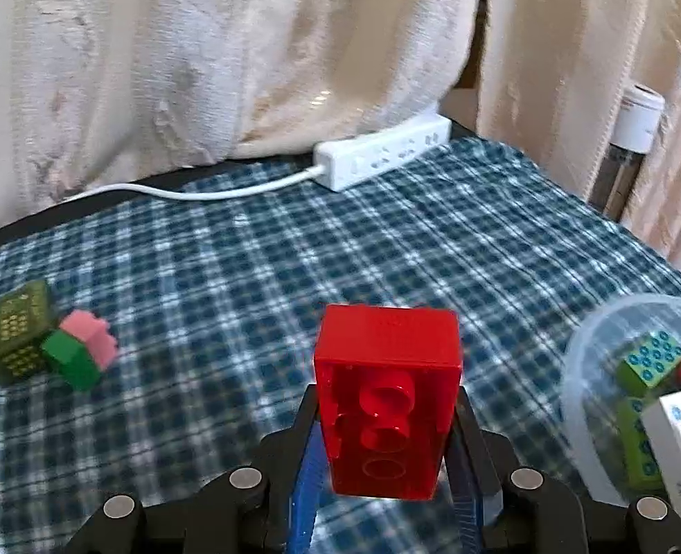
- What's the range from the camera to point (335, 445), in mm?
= 104
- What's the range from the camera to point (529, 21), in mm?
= 481
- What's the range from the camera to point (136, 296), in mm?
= 313
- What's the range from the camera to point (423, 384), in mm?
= 90
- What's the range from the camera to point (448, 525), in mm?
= 184
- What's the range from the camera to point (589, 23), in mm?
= 418
